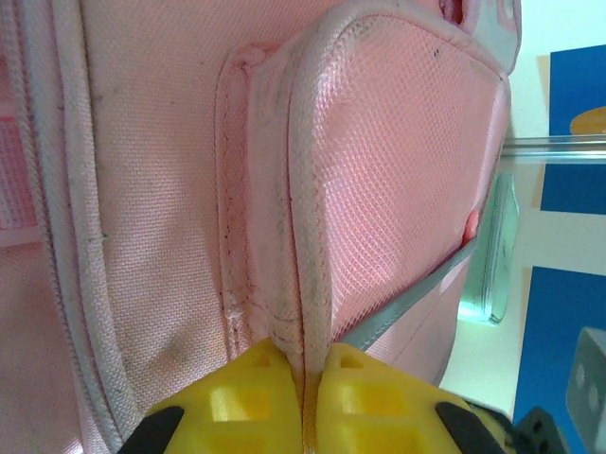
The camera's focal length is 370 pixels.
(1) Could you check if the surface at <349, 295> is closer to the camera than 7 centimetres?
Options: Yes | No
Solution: No
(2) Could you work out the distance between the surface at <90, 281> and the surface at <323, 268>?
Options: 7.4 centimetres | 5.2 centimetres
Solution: 5.2 centimetres
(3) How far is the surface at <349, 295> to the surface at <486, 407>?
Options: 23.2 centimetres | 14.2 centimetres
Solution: 14.2 centimetres
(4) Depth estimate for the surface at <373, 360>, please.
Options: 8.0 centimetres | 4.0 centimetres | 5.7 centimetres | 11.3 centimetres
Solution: 8.0 centimetres
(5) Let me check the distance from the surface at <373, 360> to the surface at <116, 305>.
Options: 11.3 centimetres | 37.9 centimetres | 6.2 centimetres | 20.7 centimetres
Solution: 6.2 centimetres
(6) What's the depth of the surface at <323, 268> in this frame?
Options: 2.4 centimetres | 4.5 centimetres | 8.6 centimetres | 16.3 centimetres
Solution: 8.6 centimetres
